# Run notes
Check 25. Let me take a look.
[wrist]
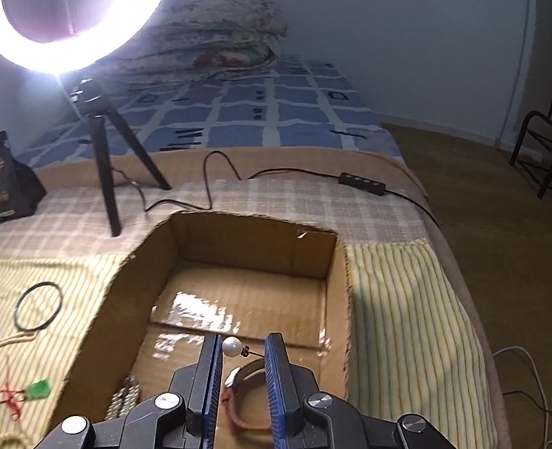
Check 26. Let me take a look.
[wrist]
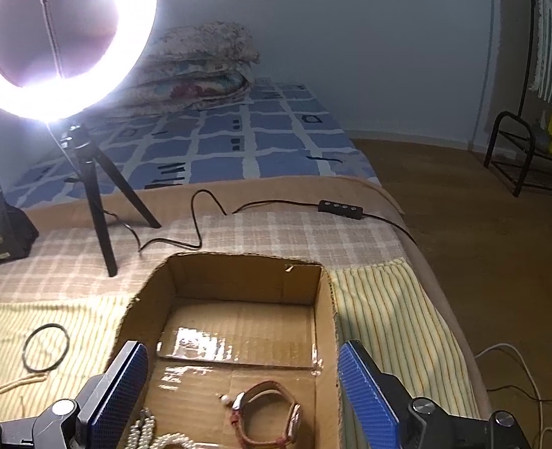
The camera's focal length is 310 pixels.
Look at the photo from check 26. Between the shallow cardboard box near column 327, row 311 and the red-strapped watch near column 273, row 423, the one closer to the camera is the red-strapped watch.
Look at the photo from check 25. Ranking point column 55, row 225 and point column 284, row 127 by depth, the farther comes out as point column 284, row 127.
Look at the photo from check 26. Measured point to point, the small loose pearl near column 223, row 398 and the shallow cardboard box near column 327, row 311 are 11.9 cm apart.
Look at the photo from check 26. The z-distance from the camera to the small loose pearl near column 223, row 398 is 23.1 cm.
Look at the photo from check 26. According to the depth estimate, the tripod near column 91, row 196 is 34.4 cm from the camera.
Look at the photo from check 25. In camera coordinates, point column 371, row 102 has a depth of 151.3 cm.
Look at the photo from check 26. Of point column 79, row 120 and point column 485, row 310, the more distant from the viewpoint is point column 485, row 310.
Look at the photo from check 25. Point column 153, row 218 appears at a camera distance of 37.6 cm.
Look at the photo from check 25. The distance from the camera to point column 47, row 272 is 29.4 cm.
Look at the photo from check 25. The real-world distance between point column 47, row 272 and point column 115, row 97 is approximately 86.5 cm.
